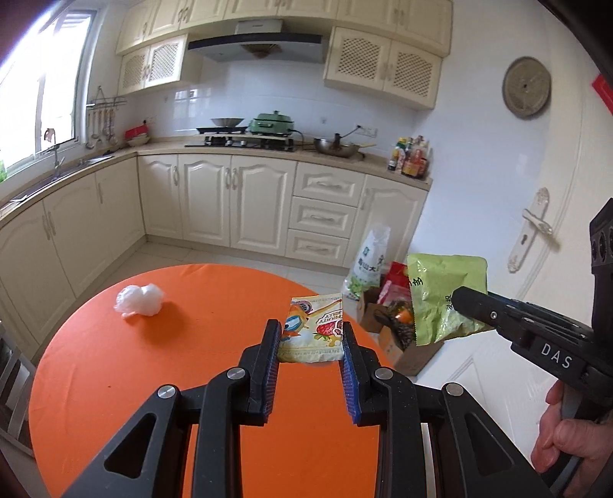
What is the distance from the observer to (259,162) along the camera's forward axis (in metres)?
1.26

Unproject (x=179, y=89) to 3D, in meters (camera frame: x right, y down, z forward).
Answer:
(-1.063, -1.513, 1.398)

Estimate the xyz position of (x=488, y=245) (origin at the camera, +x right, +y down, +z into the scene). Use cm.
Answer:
(67.6, -9.5, 72.4)

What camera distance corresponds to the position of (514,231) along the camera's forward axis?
0.58m

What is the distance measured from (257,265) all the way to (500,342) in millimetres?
1412

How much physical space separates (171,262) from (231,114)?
1.21m

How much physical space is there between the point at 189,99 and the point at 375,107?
148.1cm

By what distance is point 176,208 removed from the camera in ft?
4.75

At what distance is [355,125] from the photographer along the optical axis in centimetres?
154.9

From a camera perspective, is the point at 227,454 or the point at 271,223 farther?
the point at 271,223

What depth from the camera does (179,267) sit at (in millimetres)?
399

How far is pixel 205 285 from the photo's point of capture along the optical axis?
370mm

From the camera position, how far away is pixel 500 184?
653mm

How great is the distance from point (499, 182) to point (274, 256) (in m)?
1.35

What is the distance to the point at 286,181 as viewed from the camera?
4.299 feet

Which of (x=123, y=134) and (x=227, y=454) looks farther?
(x=123, y=134)

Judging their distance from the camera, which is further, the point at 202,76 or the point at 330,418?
the point at 202,76
